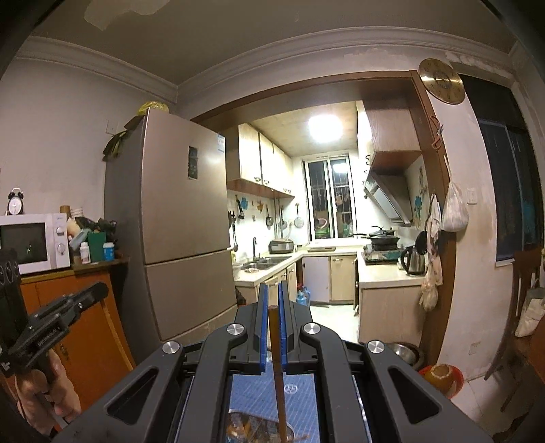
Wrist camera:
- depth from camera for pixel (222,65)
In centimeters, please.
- About 125 cm.
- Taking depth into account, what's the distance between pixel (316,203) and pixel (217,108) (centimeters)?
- About 238 cm.
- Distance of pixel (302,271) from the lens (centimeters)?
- About 293 cm.
